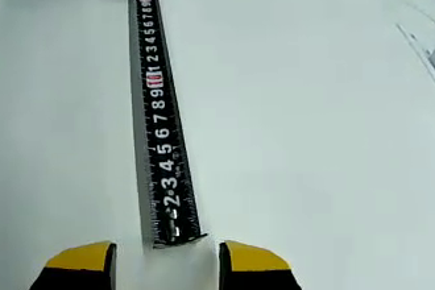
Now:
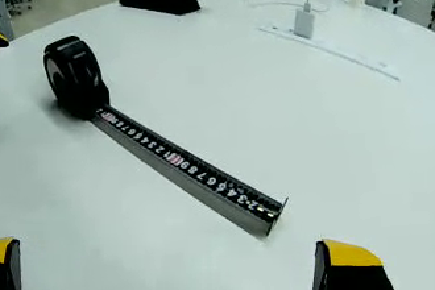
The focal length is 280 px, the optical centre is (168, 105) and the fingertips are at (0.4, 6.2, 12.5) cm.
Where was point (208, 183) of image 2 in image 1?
[155, 133]
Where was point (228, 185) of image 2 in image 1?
[173, 153]
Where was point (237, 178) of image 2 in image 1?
[188, 158]
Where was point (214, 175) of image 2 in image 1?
[170, 129]
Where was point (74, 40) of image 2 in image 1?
out of view
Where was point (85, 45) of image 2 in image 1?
out of view
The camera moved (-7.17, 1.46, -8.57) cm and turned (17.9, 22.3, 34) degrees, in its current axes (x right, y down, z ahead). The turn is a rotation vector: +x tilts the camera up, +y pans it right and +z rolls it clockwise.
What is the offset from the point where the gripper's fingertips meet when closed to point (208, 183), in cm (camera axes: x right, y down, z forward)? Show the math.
Same point in image 1: (155, 133)
Lens distortion: small
With the camera's turn undone = (155, 133) rotated by (-17.9, -22.3, -34) degrees = (89, 268)
Disparity in x = 89 − 208 = -119 px
Pixels from centre = 89 − 168 = -79 px
Depth = (focal length × move right − pixels from centre × move ahead) / disparity = (280 × (-7.17) − (-79) × (-8.57)) / (-119) = (-2007.6 − 677.03) / (-119) = -2684.63 / (-119) = 22.6 cm
Right of the camera ≈ 3.4 cm
Down from the camera ≈ 6.5 cm
From the fingertips = (right, down, depth) − fingertips = (3.4, 6.5, 22.6) − (0.4, 6.2, 12.5) = (3.0, 0.3, 10.1) cm
Between the fingers? no
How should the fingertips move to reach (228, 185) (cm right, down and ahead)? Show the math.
Same point in image 1: (173, 153)
Lens distortion: small
With the camera's turn undone = (173, 153) rotated by (-17.9, -22.3, -34) degrees = (120, 274)
Disparity in x = 120 − 228 = -108 px
Pixels from centre = 120 − 168 = -48 px
Depth = (focal length × move right − pixels from centre × move ahead) / disparity = (280 × (-7.17) − (-48) × (-8.57)) / (-108) = (-2007.6 − 411.36) / (-108) = -2418.96 / (-108) = 22.4 cm
Right of the camera ≈ 5.1 cm
Down from the camera ≈ 6.7 cm
From the fingertips = (right, down, depth) − fingertips = (5.1, 6.7, 22.4) − (0.4, 6.2, 12.5) = (4.7, 0.5, 9.9) cm
Between the fingers? no
